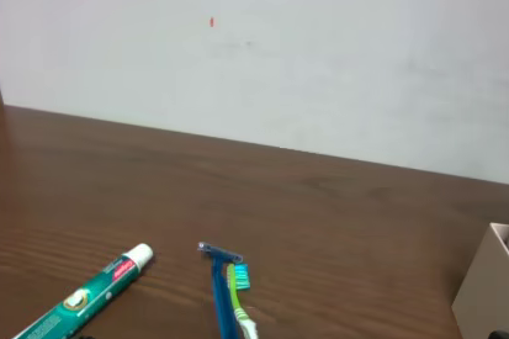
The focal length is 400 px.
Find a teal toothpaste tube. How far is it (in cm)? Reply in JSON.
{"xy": [62, 322], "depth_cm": 28.3}
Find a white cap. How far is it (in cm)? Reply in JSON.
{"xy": [141, 253], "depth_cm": 34.7}
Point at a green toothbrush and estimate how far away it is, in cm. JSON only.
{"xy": [237, 269], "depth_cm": 35.7}
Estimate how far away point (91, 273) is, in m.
0.350
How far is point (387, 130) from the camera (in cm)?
58.2
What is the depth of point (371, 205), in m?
0.503
